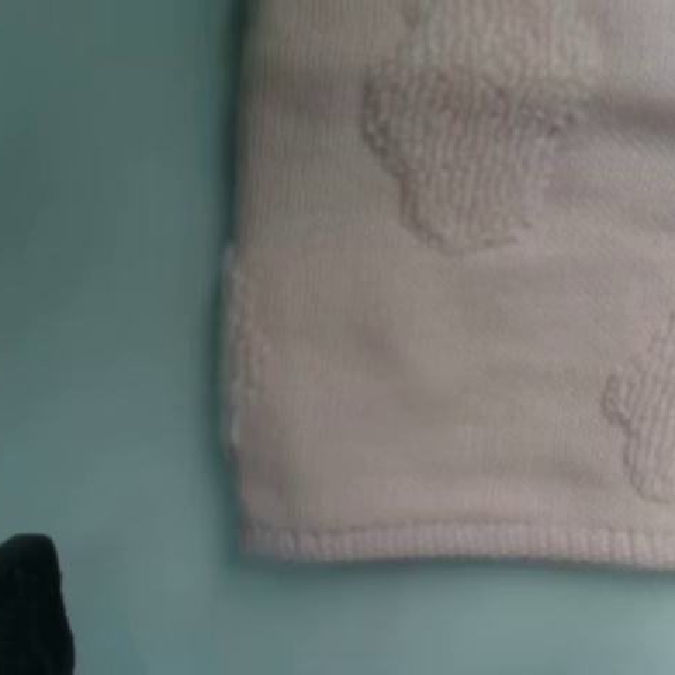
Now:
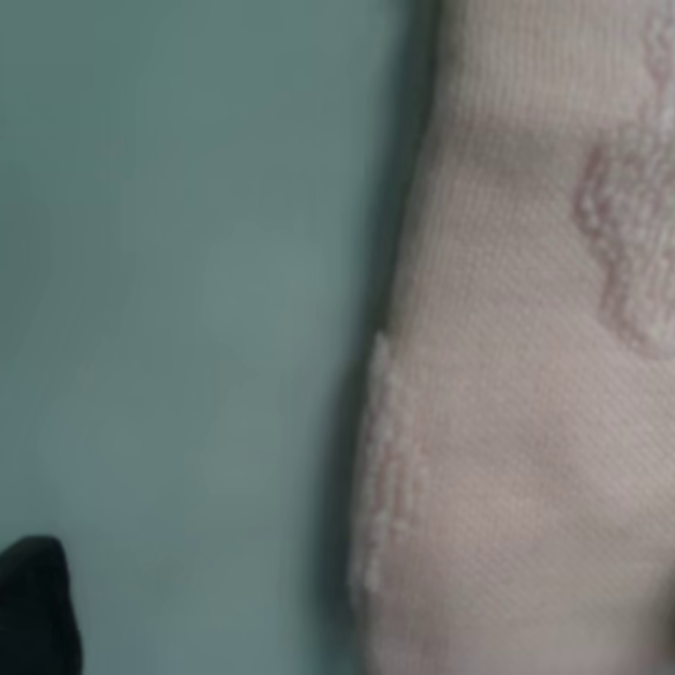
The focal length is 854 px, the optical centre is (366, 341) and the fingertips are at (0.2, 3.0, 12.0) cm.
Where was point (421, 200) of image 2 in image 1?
[243, 132]
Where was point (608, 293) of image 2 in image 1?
[404, 201]
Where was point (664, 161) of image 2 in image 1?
[422, 89]
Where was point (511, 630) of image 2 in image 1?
[349, 478]
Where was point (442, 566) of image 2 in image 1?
[285, 424]
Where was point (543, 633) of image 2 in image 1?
[379, 481]
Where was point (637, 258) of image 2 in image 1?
[420, 170]
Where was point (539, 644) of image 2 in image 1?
[376, 490]
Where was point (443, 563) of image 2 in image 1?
[286, 422]
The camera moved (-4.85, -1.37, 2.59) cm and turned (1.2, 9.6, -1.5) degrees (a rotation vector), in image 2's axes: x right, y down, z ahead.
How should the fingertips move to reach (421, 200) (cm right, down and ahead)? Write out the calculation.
In image 1: (243, 132)
Lens distortion: small
Corrected for the turn = (243, 132) rotated by (-1.2, -9.6, 1.5) degrees = (99, 138)
Shift in x = 99 - 421 = -322 px
Pixels from centre = 99 - 366 = -267 px
Depth = (focal length × move right - pixels from centre × move ahead) / shift = (854 × (-4.85) - (-267) × 2.59) / (-322) = (-4141.9 - (-691.53)) / (-322) = -3450.37 / (-322) = 10.7 cm
Right of the camera = (x - centre x) × depth / focal length = (421 - 366) × 10.7 / 854 = 0.7 cm
Down from the camera = (y - centre y) × depth / focal length = (200 - 341) × 10.7 / 854 = -1.8 cm
Offset = (right, down, depth) - fingertips = (0.7, -1.8, 10.7) - (0.2, 3.0, 12.0) = (0.5, -4.8, -1.3) cm
Between the fingers? no
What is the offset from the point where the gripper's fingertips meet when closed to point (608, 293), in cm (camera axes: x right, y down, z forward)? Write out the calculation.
In image 1: (404, 201)
Lens distortion: small
Corrected for the turn = (404, 201) rotated by (-1.2, -9.6, 1.5) degrees = (264, 218)
Shift in x = 264 - 608 = -344 px
Pixels from centre = 264 - 366 = -102 px
Depth = (focal length × move right - pixels from centre × move ahead) / shift = (854 × (-4.85) - (-102) × 2.59) / (-344) = (-4141.9 - (-264.18)) / (-344) = -3877.72 / (-344) = 11.3 cm
Right of the camera = (x - centre x) × depth / focal length = (608 - 366) × 11.3 / 854 = 3.2 cm
Down from the camera = (y - centre y) × depth / focal length = (293 - 341) × 11.3 / 854 = -0.6 cm
Offset = (right, down, depth) - fingertips = (3.2, -0.6, 11.3) - (0.2, 3.0, 12.0) = (3.0, -3.6, -0.7) cm
Between the fingers? no
